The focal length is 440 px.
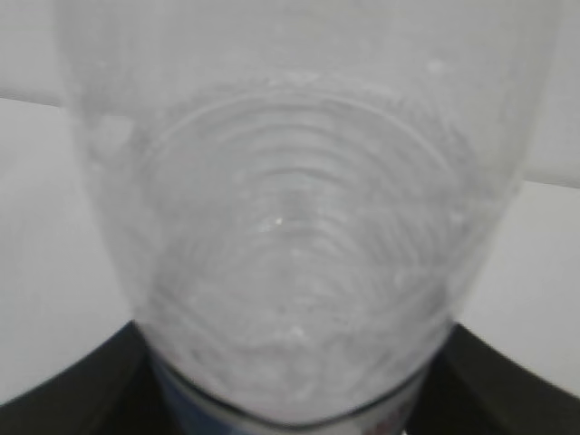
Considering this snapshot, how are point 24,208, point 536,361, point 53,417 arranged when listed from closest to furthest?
1. point 53,417
2. point 536,361
3. point 24,208

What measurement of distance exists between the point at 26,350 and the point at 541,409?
12.50 inches

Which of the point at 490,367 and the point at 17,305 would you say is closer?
the point at 490,367

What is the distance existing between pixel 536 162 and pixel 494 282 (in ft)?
0.541

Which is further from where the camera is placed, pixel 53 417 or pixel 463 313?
pixel 463 313

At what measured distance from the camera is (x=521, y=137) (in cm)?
41.4

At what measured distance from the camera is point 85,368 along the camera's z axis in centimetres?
7.8

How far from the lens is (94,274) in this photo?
34.5 cm

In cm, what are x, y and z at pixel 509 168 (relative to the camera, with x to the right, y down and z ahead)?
(20.6, -3.1, 42.4)

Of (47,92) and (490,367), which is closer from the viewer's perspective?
(490,367)

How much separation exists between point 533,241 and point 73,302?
14.15 inches

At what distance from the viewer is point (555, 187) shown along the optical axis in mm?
422

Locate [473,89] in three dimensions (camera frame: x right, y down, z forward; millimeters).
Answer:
(160, -98, 394)

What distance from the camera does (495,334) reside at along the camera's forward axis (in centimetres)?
29.8

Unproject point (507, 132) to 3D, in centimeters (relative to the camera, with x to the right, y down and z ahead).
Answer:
(19.8, -6.3, 41.1)

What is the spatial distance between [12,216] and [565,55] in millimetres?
493

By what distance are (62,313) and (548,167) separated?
1.447 ft

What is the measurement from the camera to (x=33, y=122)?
1.750 feet

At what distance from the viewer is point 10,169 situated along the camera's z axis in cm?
45.8

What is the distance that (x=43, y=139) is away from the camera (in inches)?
19.80

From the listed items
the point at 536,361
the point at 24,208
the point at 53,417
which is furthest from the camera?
the point at 24,208

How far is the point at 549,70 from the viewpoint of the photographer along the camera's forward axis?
377mm
